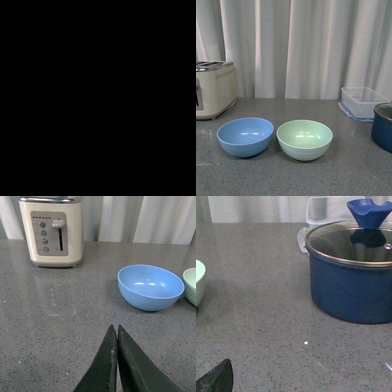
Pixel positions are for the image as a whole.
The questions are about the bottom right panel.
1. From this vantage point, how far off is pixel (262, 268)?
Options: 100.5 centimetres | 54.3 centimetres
54.3 centimetres
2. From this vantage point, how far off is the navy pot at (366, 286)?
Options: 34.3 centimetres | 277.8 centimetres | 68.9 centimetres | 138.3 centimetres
34.3 centimetres
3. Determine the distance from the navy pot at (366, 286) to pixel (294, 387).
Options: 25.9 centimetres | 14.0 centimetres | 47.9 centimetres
14.0 centimetres
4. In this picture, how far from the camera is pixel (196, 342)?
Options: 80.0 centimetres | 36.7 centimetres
36.7 centimetres
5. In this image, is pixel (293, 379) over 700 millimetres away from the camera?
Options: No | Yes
No
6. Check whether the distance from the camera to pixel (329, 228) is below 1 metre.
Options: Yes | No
Yes
